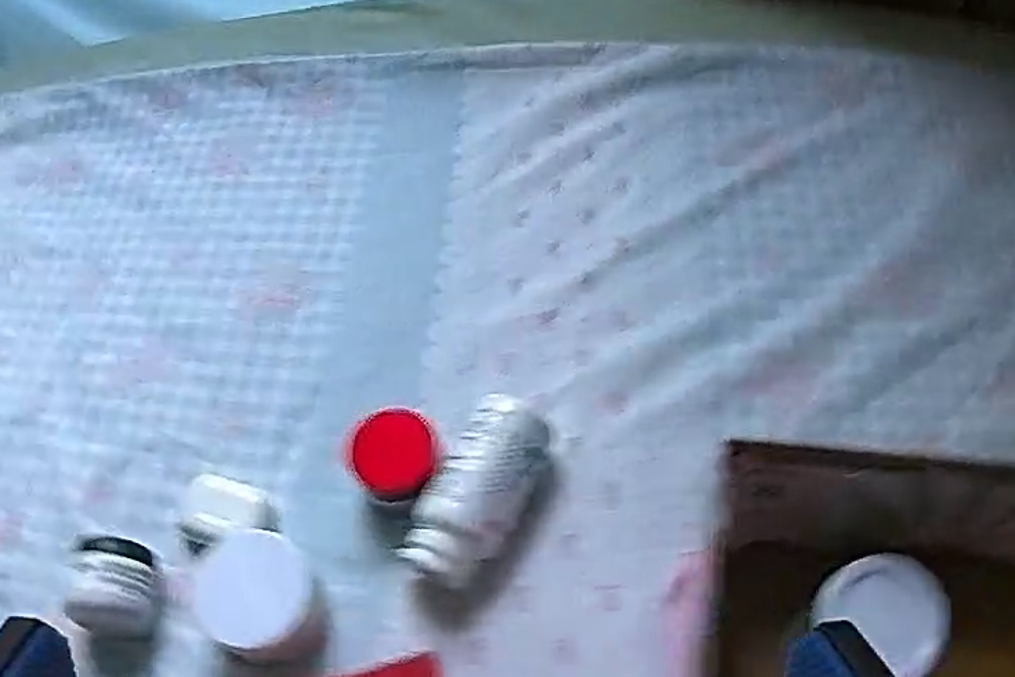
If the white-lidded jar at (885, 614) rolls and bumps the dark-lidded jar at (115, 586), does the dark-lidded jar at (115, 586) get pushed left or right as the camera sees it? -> Left
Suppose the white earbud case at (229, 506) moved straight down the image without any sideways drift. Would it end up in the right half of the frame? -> No
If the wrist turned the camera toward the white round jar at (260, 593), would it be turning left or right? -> Left
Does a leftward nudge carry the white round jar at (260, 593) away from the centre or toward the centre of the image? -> Away from the centre
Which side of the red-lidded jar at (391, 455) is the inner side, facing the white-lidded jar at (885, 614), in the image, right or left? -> Right
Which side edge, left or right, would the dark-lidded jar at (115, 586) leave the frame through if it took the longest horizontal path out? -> Right
